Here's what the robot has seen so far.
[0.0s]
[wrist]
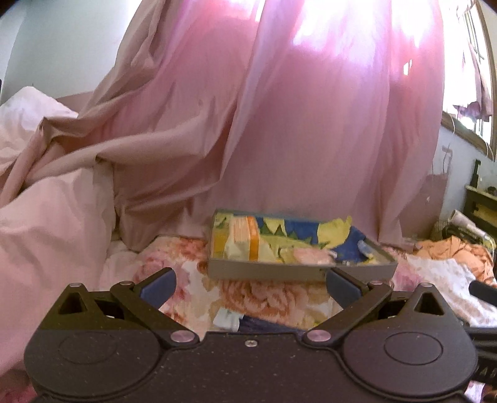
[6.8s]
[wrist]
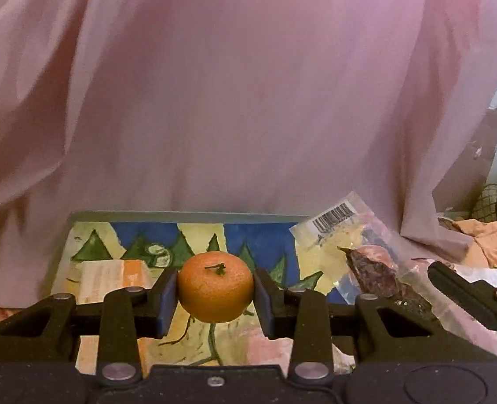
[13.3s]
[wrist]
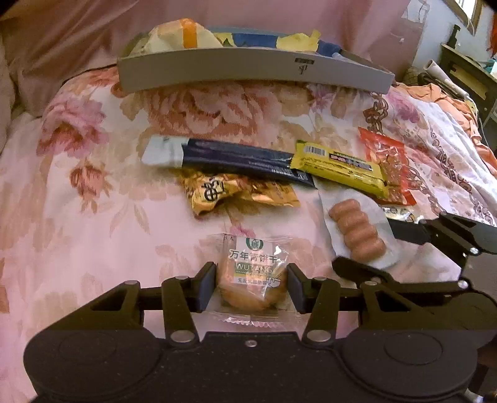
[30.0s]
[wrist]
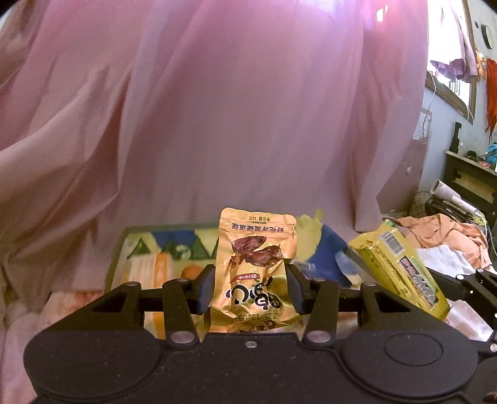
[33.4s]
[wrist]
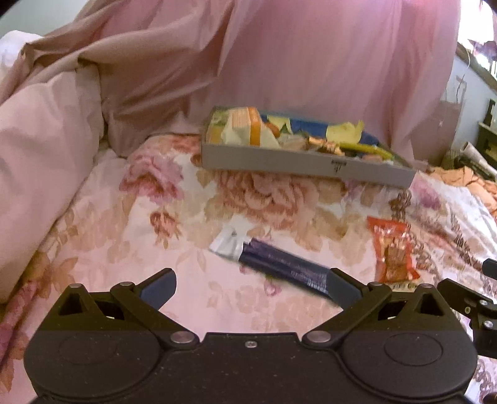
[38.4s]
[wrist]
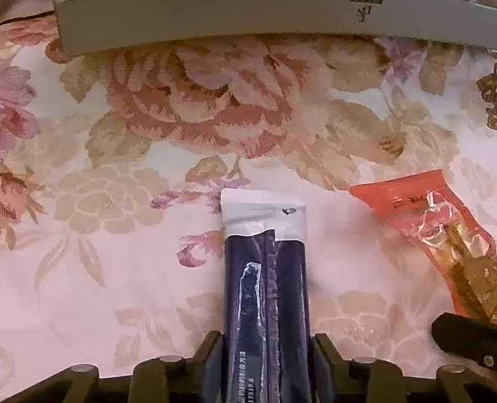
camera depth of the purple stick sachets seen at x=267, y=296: 158mm.
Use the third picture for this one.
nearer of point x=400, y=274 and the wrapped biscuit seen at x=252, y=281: The wrapped biscuit seen at x=252, y=281.
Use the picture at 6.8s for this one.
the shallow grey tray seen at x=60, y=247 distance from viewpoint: 282mm.
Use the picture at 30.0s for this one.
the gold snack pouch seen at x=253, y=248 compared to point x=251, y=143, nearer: The gold snack pouch seen at x=253, y=248.
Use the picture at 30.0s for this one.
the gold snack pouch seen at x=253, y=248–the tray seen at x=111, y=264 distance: 217mm.
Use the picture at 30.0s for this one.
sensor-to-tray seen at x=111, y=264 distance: 263mm.
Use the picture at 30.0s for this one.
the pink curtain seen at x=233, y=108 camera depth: 383mm.
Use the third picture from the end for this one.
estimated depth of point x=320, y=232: 416mm.
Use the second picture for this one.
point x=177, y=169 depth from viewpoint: 387mm.
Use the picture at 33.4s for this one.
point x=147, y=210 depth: 285mm.
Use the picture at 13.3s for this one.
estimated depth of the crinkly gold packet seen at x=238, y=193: 193mm.
